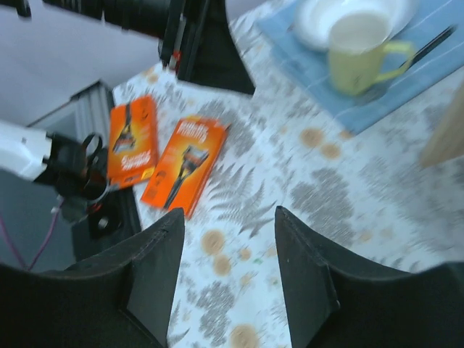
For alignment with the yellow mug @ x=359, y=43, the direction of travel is right.
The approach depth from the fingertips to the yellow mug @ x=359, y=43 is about 0.35 meters.
